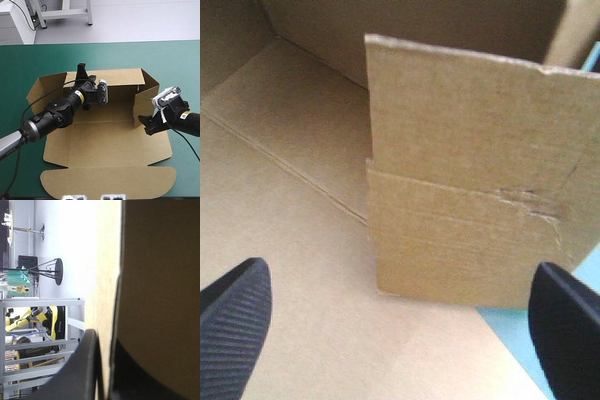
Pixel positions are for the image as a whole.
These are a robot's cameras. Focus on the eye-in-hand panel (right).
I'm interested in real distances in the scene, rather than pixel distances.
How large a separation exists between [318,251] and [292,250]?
1.8cm

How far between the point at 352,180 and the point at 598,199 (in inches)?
7.72

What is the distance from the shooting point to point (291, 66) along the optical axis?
15.03 inches

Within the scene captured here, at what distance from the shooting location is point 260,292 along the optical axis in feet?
0.370

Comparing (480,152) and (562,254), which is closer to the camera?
(480,152)

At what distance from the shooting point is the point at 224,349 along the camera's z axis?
0.094 metres

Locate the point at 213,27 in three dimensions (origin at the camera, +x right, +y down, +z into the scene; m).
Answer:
(-0.157, -0.146, 0.343)

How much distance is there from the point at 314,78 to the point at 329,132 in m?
0.065

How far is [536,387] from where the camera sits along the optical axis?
0.832ft

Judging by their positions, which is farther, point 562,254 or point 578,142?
point 562,254

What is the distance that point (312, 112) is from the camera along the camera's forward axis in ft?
1.166

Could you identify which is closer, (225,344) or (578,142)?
(225,344)

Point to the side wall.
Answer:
(481, 166)

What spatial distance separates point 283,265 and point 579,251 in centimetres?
19.4

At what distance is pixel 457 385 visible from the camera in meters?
0.256

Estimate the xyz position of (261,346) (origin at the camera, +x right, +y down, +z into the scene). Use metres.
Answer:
(-0.038, 0.041, 0.117)

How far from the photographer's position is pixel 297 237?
30.3cm

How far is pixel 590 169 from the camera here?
0.494ft
